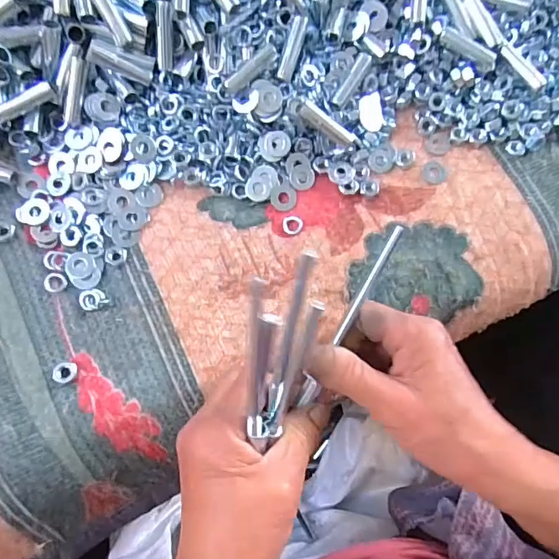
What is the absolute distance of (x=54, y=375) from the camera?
11.64 inches

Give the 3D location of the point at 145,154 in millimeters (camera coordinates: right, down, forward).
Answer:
(-94, -88, 336)

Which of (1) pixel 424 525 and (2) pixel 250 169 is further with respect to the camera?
(1) pixel 424 525

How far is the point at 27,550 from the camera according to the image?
0.312 metres

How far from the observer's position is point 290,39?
0.331 meters

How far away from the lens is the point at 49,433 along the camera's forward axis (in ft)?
0.952

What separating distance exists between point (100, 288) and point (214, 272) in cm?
7.6

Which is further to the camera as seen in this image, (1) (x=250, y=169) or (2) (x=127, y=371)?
(1) (x=250, y=169)

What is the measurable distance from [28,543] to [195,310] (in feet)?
0.615

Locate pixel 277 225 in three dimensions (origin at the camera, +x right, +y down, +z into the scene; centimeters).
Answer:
(-0.1, -3.8, 34.2)

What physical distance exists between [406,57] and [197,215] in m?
0.195

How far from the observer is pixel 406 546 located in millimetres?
346

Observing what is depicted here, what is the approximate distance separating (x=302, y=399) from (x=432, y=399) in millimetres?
73

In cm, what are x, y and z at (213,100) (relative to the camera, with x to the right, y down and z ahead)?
(-4.7, -12.7, 33.9)

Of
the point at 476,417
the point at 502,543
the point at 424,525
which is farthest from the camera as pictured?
the point at 424,525

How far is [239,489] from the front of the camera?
9.10 inches

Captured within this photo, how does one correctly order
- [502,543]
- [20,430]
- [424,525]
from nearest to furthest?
[20,430] < [502,543] < [424,525]

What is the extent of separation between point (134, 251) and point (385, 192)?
186 millimetres

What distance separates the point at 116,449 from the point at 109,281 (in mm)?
110

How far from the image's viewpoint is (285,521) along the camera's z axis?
0.234 metres

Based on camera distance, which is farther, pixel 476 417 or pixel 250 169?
pixel 250 169

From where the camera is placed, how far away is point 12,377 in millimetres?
298

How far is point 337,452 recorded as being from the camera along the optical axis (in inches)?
19.82
